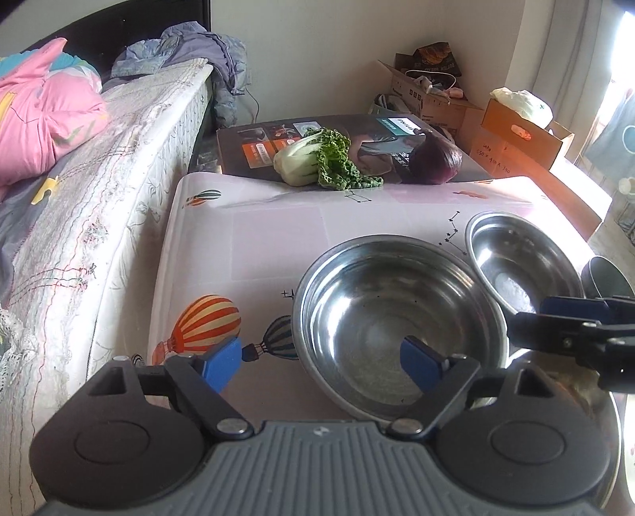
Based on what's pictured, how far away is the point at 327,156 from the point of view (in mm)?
417

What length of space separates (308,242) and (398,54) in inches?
64.88

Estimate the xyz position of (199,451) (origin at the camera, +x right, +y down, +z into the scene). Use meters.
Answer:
(-0.025, 0.037, 0.049)

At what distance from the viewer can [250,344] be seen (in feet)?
0.762

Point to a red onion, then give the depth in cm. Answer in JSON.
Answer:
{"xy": [435, 161], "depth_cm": 44.8}

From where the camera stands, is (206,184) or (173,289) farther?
(206,184)

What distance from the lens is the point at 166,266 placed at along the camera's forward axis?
11.82 inches

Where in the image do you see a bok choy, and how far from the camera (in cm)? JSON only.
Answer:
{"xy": [317, 158], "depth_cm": 40.6}

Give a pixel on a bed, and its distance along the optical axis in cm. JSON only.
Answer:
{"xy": [99, 206], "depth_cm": 27.7}

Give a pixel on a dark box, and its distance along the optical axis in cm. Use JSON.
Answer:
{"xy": [254, 147], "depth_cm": 54.0}

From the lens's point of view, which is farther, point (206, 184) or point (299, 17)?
point (299, 17)

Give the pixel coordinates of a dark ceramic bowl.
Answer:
(607, 277)

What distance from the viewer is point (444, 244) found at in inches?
12.57

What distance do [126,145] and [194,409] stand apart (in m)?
0.452

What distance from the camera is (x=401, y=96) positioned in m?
1.423

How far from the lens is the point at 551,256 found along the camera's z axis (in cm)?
27.1

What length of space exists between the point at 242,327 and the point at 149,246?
30.2 cm

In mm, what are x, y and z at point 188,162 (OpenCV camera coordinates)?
(-377, -313, 756)

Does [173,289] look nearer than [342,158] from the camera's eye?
Yes

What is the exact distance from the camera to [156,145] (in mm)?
434

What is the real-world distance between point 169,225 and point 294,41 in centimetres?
142.7

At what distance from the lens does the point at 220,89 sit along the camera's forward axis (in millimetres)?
1162
